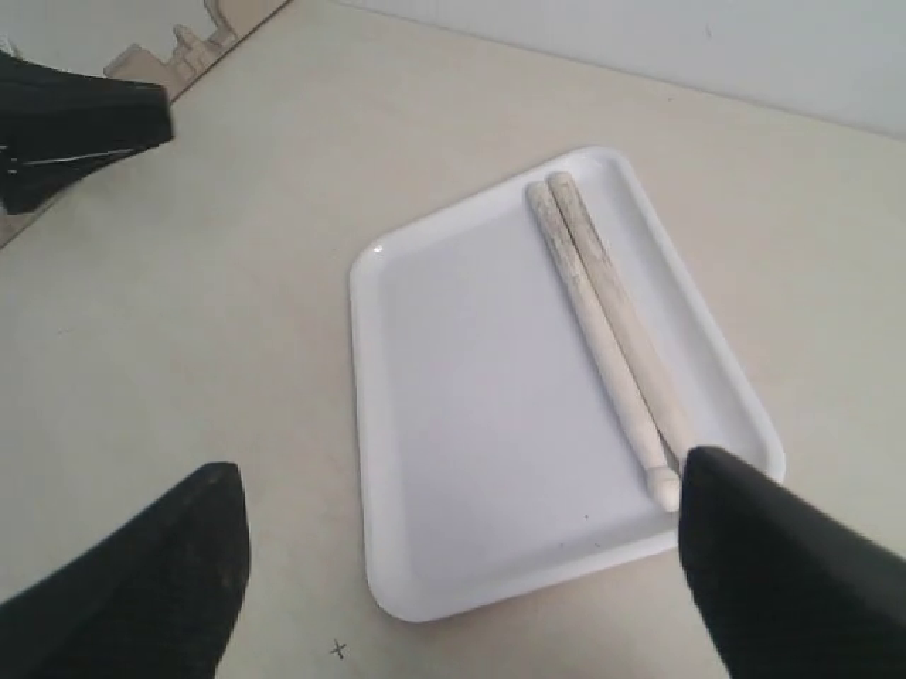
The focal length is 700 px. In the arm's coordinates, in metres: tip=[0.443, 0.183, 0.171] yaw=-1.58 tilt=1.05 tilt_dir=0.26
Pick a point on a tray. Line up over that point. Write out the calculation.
Tray: pixel (504, 481)
Where the gripper would land: below the image
Gap right in the image ≈ -0.064 m
Gap up in the image ≈ 0.093 m
Image right, in the arm's axes = (cos(yaw), sin(yaw)) = (cos(-1.58), sin(-1.58)) = (-0.009, -1.000)
Image up, in the arm's axes = (-sin(yaw), cos(yaw)) = (1.000, -0.009)
Move = gap right × image right + gap up × image up = -0.064 × (-0.009, -1.000) + 0.093 × (1.000, -0.009) = (0.094, 0.063) m
Target = tip + move = (0.443, 0.183) + (0.094, 0.063) = (0.537, 0.246) m
Distance to move = √(0.094² + 0.063²) = 0.113 m
Lined up already (within 0.02 m)? 0.113 ≥ 0.02, so no
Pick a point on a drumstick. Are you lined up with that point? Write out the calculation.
Drumstick: pixel (615, 374)
Where the gripper would land: below the image
Gap right in the image ≈ -0.001 m
Gap up in the image ≈ 0.140 m
Image right, in the arm's axes = (cos(yaw), sin(yaw)) = (cos(-1.58), sin(-1.58)) = (-0.009, -1.000)
Image up, in the arm's axes = (-sin(yaw), cos(yaw)) = (1.000, -0.009)
Move = gap right × image right + gap up × image up = -0.001 × (-0.009, -1.000) + 0.140 × (1.000, -0.009) = (0.140, 0.000) m
Target = tip + move = (0.443, 0.183) + (0.140, 0.000) = (0.583, 0.183) m
Distance to move = √(0.140² + 0.000²) = 0.140 m
Lined up (within 0.02 m)? 0.140 ≥ 0.02, so no
